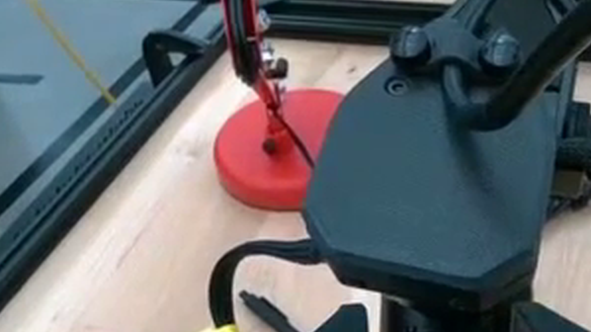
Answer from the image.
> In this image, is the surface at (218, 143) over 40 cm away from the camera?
yes
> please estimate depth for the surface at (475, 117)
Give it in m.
0.161 m
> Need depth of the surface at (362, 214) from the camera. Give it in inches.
6.3 in
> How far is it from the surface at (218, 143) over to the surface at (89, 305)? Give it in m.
0.179 m
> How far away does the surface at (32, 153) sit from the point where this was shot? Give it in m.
2.360 m
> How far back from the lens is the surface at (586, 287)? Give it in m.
0.430 m
